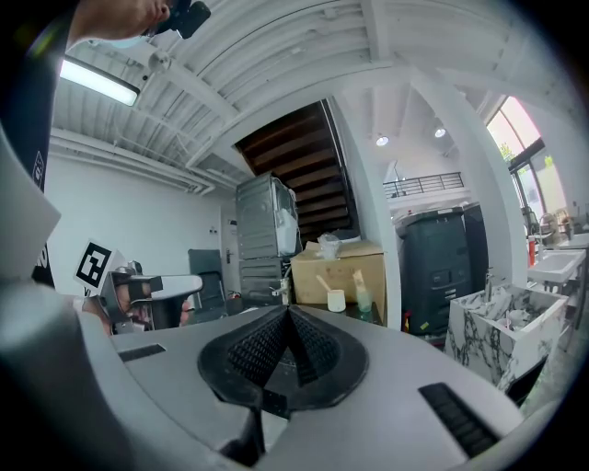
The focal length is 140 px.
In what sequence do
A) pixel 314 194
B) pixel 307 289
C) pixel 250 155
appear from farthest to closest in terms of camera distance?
pixel 314 194 > pixel 250 155 > pixel 307 289

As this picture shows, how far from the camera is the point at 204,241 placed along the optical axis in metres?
2.399

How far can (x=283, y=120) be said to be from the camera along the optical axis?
147.2 cm

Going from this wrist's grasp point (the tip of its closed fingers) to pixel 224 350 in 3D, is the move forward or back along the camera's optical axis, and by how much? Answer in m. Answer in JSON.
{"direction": "back", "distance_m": 0.055}

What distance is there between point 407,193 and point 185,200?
6351mm

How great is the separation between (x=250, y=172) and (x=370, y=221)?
1.926 m

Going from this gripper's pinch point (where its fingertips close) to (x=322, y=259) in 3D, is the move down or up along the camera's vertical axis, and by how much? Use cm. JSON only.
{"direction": "down", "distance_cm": 8.3}

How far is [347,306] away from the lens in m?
0.643

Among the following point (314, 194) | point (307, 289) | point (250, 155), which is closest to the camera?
point (307, 289)

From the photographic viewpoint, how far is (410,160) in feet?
11.164

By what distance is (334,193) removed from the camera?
85.52 inches

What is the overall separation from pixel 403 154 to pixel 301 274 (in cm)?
518.5

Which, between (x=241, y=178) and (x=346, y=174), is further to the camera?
(x=241, y=178)

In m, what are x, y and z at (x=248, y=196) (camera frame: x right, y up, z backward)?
(-0.455, 0.401, -1.365)

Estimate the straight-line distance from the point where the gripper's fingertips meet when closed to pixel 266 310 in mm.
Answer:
19

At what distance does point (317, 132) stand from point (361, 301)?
6.297 feet

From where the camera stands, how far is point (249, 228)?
1331 mm

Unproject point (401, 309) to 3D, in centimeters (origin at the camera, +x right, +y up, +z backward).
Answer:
(88.5, -60.6, -88.4)

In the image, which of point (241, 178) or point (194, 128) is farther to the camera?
point (241, 178)

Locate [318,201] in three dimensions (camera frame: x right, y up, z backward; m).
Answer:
(0.455, 0.592, -2.397)

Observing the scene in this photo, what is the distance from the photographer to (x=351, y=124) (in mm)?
956

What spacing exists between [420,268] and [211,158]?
9.515 ft

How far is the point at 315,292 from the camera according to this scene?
2.521 feet

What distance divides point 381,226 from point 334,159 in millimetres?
1363

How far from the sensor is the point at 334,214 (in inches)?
97.05

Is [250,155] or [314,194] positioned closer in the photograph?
[250,155]

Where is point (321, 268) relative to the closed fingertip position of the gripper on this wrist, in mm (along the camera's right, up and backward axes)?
(164, -128, -639)
